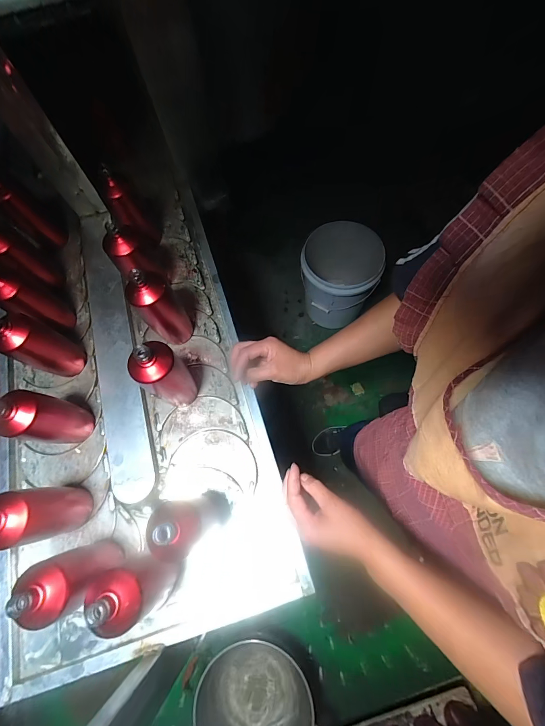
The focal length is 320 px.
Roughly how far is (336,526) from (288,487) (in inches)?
2.96

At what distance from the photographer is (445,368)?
26.7 cm

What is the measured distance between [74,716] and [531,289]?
1.877 meters

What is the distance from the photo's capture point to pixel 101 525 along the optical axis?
60.7 cm

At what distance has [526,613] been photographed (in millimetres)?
215

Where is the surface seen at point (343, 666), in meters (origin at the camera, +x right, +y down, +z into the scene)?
(0.280, 1.196, 1.251)

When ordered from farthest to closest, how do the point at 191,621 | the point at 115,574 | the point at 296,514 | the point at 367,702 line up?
the point at 367,702 → the point at 191,621 → the point at 115,574 → the point at 296,514

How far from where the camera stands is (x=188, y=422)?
0.669m

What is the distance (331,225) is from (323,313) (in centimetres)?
34.3

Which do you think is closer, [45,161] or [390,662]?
[45,161]

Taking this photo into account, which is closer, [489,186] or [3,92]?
[489,186]

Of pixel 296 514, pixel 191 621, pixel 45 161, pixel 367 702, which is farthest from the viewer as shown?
pixel 367 702

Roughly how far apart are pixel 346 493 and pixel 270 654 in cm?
55.6

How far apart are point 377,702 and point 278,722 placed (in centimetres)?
32.3

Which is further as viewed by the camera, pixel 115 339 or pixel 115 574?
pixel 115 339

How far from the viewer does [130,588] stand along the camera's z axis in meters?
0.429

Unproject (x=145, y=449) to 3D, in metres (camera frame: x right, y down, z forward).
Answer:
(-0.258, 0.176, 0.645)

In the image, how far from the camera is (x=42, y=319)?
68.5 cm

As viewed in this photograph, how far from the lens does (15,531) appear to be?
1.541ft

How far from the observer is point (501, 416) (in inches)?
8.27

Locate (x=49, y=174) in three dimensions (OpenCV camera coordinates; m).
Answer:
(-0.526, -0.444, 0.748)

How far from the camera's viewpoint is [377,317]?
45.2cm

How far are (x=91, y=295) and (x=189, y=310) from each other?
0.823 feet
